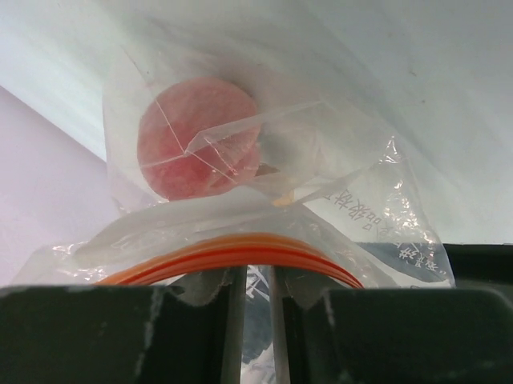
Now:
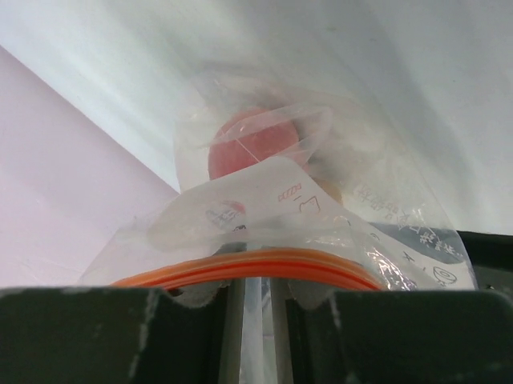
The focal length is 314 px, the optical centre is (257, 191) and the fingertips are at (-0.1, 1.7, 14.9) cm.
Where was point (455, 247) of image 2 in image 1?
[439, 264]
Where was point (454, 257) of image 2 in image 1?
[435, 274]
